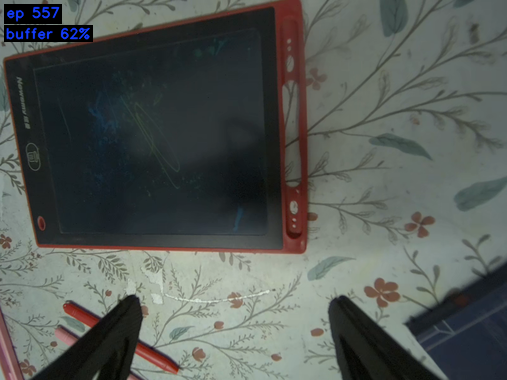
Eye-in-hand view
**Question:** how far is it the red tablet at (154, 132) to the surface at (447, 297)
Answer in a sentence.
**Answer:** My estimate is 21.1 cm.

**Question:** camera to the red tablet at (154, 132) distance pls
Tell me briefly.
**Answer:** Somewhere near 14.4 cm.

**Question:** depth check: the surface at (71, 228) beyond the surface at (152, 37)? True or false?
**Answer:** true

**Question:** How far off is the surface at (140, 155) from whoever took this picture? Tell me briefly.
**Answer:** Roughly 14.8 cm.

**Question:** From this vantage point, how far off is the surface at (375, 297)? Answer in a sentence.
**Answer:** It's 14.5 cm away.

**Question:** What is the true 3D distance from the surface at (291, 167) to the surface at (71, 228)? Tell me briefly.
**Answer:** Looks like 17.9 cm.

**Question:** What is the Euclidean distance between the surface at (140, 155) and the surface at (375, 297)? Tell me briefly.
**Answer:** About 18.3 cm.

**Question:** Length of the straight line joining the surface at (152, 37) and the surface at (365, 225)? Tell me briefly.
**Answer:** ~17.8 cm

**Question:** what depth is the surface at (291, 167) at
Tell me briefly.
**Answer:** Depth: 13.9 cm.

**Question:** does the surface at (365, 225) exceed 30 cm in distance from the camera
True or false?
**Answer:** false

